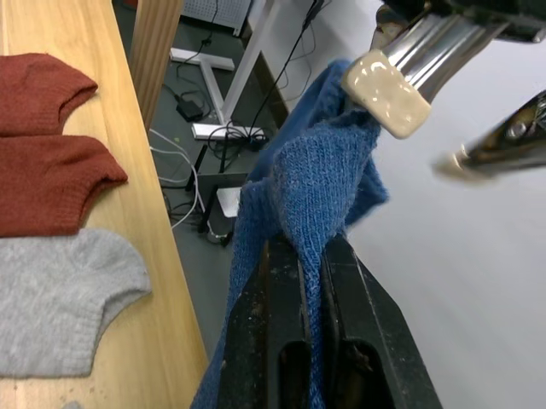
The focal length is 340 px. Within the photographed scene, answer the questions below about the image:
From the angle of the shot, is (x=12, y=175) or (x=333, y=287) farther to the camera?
(x=12, y=175)

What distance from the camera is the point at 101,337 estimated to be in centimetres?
20.5

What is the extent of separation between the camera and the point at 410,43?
91 millimetres

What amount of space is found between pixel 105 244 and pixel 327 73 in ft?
0.627

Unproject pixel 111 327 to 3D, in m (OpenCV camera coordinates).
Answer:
(-0.104, 0.080, 0.210)

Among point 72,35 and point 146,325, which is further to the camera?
point 72,35

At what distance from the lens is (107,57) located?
345 mm

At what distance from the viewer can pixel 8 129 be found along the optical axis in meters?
0.248

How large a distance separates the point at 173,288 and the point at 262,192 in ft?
0.572

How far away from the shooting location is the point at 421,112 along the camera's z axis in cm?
9.7

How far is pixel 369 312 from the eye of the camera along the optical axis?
0.210 ft

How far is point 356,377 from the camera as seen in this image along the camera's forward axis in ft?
0.198

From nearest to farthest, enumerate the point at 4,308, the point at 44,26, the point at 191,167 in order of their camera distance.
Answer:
the point at 4,308 < the point at 44,26 < the point at 191,167

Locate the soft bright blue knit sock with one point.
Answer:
(320, 183)

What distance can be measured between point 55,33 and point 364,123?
37.6 centimetres

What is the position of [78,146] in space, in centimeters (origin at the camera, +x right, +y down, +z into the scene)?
(-15.7, -4.5, 26.2)

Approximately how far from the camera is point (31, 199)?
0.226 m

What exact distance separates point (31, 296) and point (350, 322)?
0.700 feet
